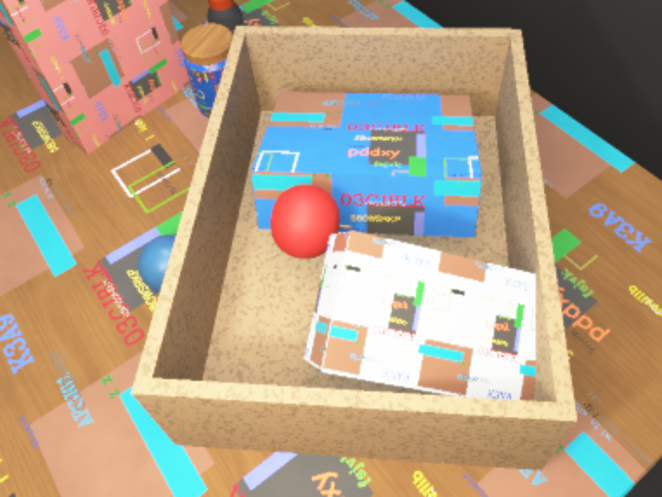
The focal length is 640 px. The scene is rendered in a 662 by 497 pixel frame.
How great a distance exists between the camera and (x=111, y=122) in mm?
741

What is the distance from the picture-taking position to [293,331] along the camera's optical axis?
604mm

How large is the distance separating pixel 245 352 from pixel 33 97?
1.514ft

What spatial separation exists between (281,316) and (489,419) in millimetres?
236

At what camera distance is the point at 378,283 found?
473 millimetres

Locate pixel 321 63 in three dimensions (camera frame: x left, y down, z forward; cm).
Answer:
(1.1, -20.4, 68.8)

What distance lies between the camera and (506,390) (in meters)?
0.495

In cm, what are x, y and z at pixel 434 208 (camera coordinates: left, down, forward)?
(-9.3, -3.6, 57.6)

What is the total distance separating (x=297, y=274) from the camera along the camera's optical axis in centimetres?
63.6

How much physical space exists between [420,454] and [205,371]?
201 millimetres

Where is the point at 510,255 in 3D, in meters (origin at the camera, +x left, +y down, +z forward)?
(-0.172, 0.006, 0.616)

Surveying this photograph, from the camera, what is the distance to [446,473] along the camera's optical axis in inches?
20.95

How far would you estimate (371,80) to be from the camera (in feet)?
2.304

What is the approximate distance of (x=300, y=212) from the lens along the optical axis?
0.528 meters

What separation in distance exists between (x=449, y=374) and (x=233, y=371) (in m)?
0.204

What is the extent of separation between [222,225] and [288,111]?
5.38 inches

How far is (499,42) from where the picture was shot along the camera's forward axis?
64.1 cm
